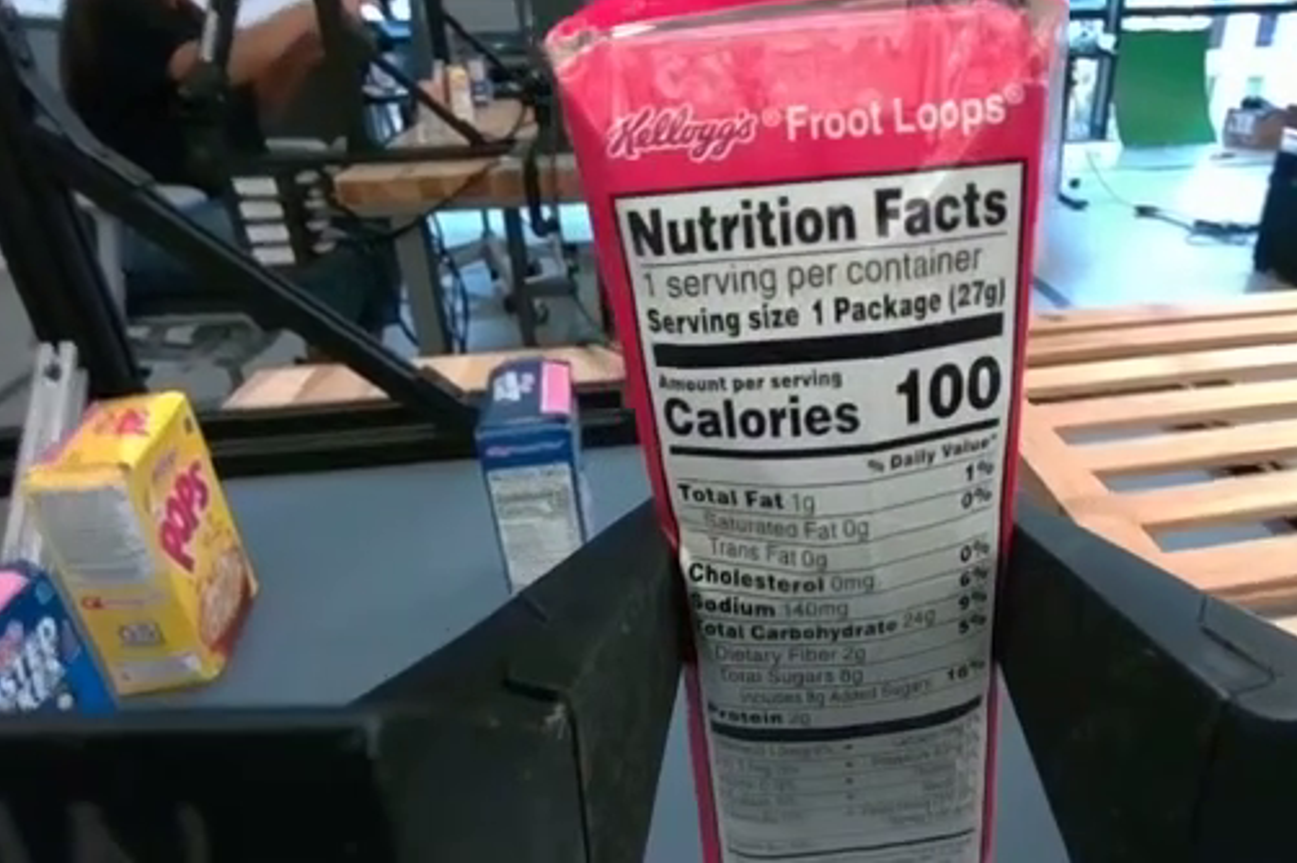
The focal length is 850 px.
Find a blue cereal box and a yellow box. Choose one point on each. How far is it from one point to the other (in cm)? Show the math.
Blue cereal box: pixel (530, 414), depth ≈ 37.5 cm
Yellow box: pixel (135, 523), depth ≈ 35.5 cm
Offset in the image plane ≈ 17.0 cm
Depth offset = 37.5 - 35.5 = 2.0 cm
Straight-line distance = sqrt(offset in the image plane^2 + depth offset^2) = sqrt(17.0^2 + 2.0^2) = 17.1 cm
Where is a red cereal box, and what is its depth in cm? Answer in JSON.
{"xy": [807, 91], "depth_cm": 7.2}
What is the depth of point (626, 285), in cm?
7.9
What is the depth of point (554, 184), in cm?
145.5
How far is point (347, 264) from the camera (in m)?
1.668
